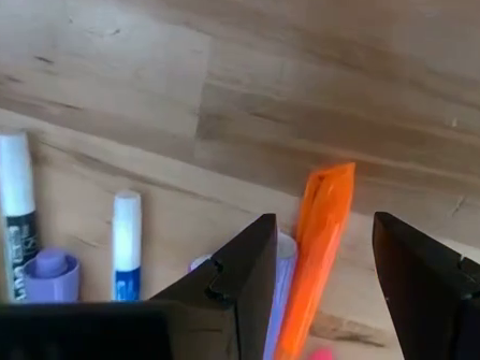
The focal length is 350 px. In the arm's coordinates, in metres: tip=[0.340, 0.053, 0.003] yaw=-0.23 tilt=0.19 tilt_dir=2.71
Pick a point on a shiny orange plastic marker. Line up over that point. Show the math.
Shiny orange plastic marker: at (325, 204)
Spot straight below the gripper: (327, 218)
Offset right in the picture ~ 0.000 m
Offset up in the picture ~ 0.005 m
Picture right, in the arm's axes = (cos(yaw), sin(yaw)) = (cos(-0.23), sin(-0.23)) = (0.974, -0.228)
Picture up, in the arm's axes = (-sin(yaw), cos(yaw)) = (0.228, 0.974)
Move = offset right * picture right + offset up * picture up = 0.000 * (0.974, -0.228) + 0.005 * (0.228, 0.974) = (0.001, 0.005) m
Target = tip + move = (0.340, 0.053) + (0.001, 0.005) = (0.341, 0.058) m
Length of the move = sqrt(0.001**2 + 0.005**2) = 0.005 m
Lined up before the move (within 0.02 m)? 0.005 < 0.02, so yes
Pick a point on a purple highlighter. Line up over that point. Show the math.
Purple highlighter: at (51, 270)
Spot straight below the gripper: (327, 218)
Offset right in the picture ~ -0.105 m
Offset up in the picture ~ -0.027 m
Picture right, in the arm's axes = (cos(yaw), sin(yaw)) = (cos(-0.23), sin(-0.23)) = (0.974, -0.228)
Picture up, in the arm's axes = (-sin(yaw), cos(yaw)) = (0.228, 0.974)
Move = offset right * picture right + offset up * picture up = -0.105 * (0.974, -0.228) + (-0.027) * (0.228, 0.974) = (-0.108, -0.002) m
Target = tip + move = (0.340, 0.053) + (-0.108, -0.002) = (0.232, 0.051) m
Length of the move = sqrt((-0.108)**2 + (-0.002)**2) = 0.108 m
Lined up before the move (within 0.02 m)? 0.108 >= 0.02, so no
